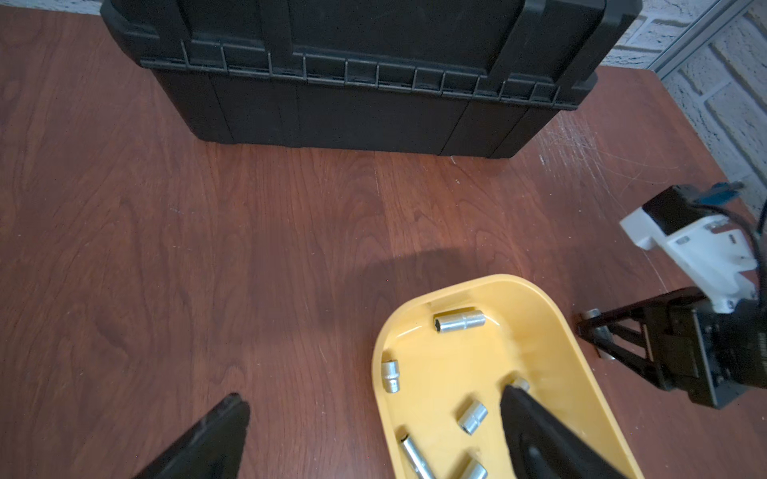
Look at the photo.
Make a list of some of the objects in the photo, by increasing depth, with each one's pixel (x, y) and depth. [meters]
- black plastic toolbox: [472, 78], 0.234 m
- yellow plastic tray: [423, 378], 0.241 m

